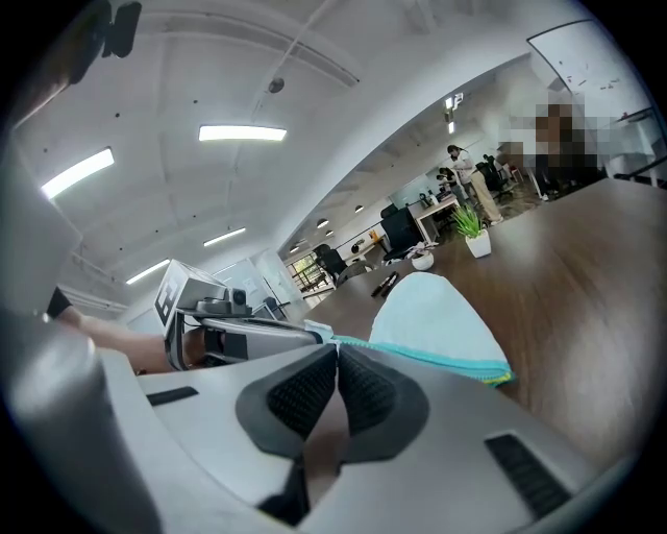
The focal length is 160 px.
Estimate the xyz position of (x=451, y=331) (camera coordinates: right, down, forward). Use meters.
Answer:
(0.139, 0.078, 0.160)

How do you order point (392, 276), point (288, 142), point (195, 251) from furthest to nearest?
point (195, 251)
point (288, 142)
point (392, 276)

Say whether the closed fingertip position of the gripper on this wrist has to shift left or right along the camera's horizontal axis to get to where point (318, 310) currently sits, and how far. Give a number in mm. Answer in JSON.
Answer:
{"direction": "left", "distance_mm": 78}

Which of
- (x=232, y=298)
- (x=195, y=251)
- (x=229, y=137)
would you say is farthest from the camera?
(x=195, y=251)

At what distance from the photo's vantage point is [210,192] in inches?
110.81

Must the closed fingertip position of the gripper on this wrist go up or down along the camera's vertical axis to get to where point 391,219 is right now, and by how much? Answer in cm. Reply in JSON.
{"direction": "up", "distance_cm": 84.9}

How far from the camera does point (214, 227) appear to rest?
4016mm

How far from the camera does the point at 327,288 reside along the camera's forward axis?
4.90m

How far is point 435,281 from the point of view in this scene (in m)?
0.22

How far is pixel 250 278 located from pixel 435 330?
552.6 centimetres

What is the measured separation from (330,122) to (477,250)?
3541 mm

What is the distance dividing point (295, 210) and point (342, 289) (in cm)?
389.9

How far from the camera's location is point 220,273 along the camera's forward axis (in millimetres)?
4214

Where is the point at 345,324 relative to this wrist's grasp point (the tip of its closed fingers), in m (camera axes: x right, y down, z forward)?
(0.026, 0.097, 0.291)

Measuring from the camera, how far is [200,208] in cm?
301.5

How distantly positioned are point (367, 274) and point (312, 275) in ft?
15.79

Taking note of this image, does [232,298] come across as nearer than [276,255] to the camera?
Yes

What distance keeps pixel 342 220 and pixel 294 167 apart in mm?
2446

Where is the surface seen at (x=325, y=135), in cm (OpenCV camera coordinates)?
(-25.1, -268.3, 260.7)

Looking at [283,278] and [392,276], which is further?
[283,278]

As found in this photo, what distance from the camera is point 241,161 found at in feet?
8.61

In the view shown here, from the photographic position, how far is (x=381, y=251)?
2762mm

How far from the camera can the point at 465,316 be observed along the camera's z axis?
0.543ft

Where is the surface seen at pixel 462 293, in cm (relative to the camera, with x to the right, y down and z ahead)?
(22.2, 4.6, 23.6)

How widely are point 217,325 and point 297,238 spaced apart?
18.350ft

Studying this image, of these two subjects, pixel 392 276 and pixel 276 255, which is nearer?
pixel 392 276

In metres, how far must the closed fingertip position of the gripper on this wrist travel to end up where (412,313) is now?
0.16
